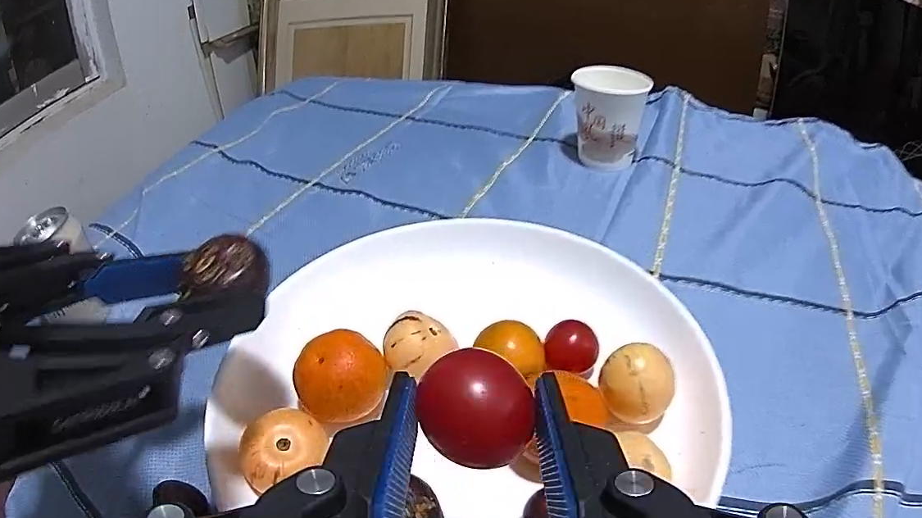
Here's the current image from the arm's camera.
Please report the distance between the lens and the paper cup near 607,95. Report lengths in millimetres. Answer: ~407 mm
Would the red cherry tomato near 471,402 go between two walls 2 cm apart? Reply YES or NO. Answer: NO
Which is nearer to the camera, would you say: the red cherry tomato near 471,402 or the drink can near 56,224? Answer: the red cherry tomato
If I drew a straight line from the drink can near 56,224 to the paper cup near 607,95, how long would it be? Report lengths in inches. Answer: ~17.7 in
